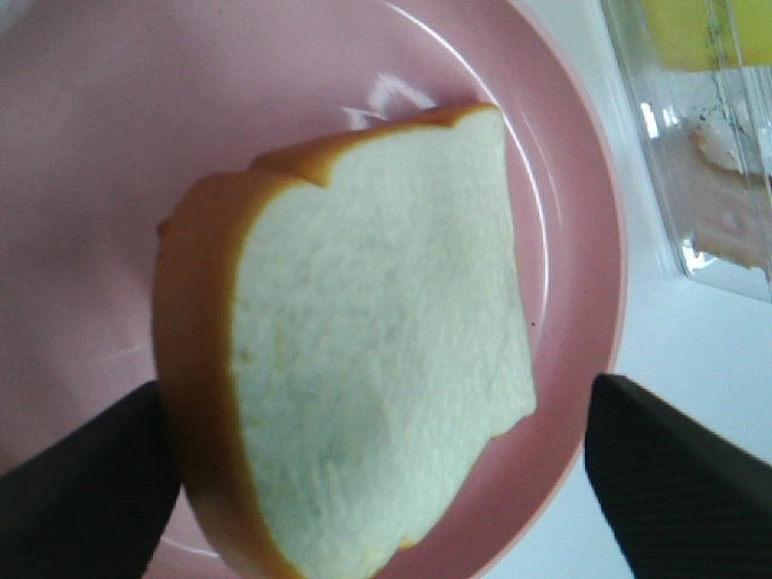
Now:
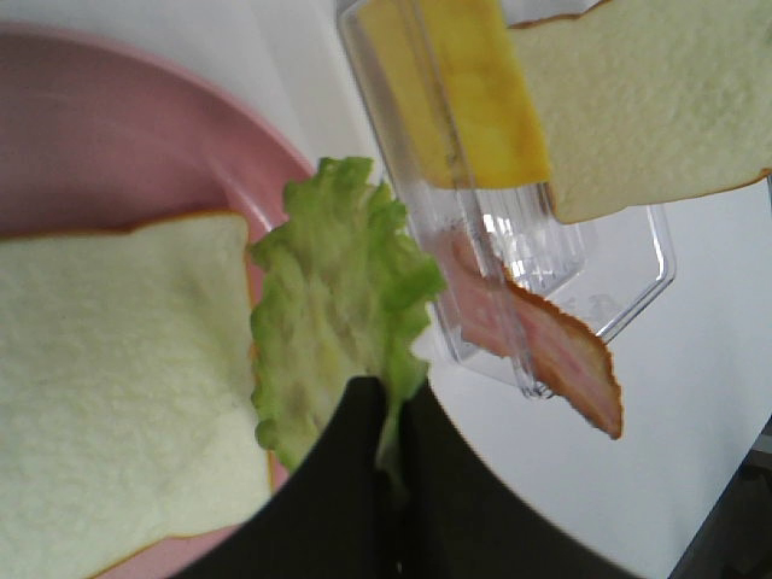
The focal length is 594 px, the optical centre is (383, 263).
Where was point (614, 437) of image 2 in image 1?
out of view
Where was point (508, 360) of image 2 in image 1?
[758, 271]
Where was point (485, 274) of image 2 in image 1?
[743, 170]
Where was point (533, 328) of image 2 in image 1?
out of view
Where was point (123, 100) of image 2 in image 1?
out of view
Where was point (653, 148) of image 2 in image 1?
out of view
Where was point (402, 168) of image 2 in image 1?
[636, 52]
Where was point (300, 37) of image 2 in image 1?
out of view
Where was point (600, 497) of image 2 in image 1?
out of view
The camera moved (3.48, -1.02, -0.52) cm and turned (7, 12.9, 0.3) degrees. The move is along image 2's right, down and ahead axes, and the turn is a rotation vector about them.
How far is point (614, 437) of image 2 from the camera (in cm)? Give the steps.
Same point in image 1: out of view, so can't triangulate
Depth ~ 20.8 cm
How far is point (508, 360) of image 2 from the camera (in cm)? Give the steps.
Same point in image 1: (758, 271)
Lens distortion: small
Corrected for the turn = (758, 271) rotated by (-7, -12.9, -0.3) degrees = (594, 338)
Shift in x = 594 - 508 = 86 px
Pixels from centre = 594 - 383 = 211 px
Depth = (focal length * move right - pixels from centre * move ahead) / shift = (594 * 3.48 - 211 * (-0.52)) / 86 = (2067.12 - (-109.72)) / 86 = 2176.84 / 86 = 25.3 cm
